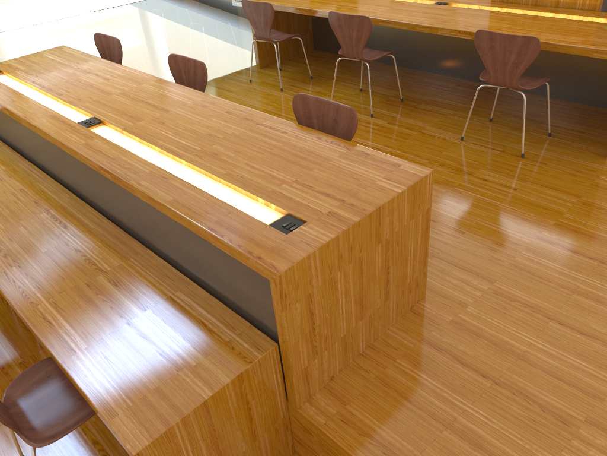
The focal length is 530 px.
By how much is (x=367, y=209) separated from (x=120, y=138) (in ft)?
4.29

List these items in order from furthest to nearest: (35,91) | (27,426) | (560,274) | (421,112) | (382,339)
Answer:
(421,112)
(35,91)
(560,274)
(382,339)
(27,426)

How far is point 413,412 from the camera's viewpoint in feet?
5.79

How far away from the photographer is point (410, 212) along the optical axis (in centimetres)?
188

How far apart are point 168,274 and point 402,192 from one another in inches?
36.8

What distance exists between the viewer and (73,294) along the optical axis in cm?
197

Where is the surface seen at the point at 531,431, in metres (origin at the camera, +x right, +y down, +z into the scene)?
(0.72, 0.65, 1.67)

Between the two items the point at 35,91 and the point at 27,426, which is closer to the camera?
the point at 27,426

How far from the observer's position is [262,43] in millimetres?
4868

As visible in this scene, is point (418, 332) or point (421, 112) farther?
point (421, 112)

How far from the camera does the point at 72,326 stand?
5.98 feet

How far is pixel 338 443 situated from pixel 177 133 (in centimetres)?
146

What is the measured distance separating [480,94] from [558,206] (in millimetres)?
1588

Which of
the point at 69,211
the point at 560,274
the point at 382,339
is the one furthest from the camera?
the point at 69,211

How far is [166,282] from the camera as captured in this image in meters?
1.98

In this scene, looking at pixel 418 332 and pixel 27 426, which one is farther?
pixel 418 332

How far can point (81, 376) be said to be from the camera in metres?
1.63

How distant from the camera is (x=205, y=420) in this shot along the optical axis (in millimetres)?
1558

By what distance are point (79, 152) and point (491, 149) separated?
2.36 metres

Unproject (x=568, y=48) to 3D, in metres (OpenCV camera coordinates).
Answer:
(1.47, -0.99, 2.92)

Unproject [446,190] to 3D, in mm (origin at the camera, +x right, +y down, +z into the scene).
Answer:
(791, -205, 2903)

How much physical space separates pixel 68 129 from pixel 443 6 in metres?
2.81

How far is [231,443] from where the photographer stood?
169 centimetres
